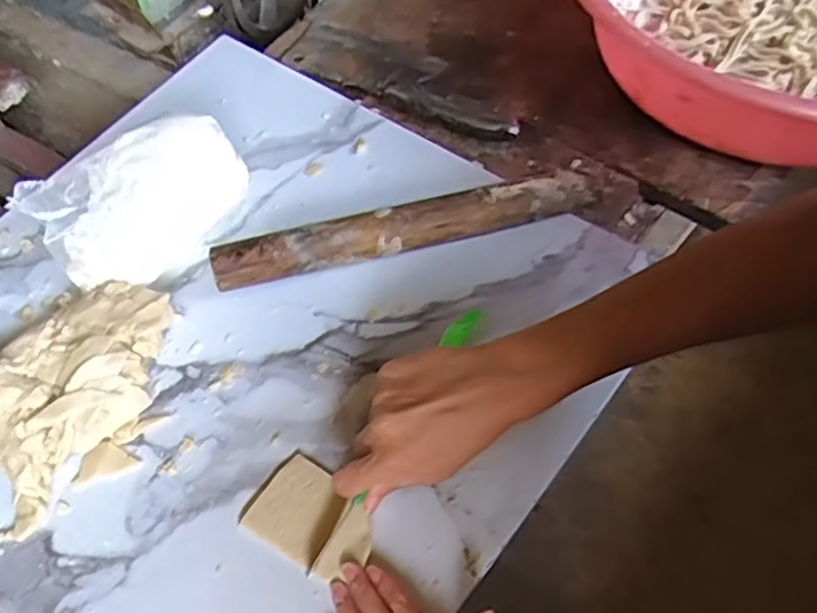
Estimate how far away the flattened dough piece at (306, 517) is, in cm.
42.9
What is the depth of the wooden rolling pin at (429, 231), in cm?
51.0
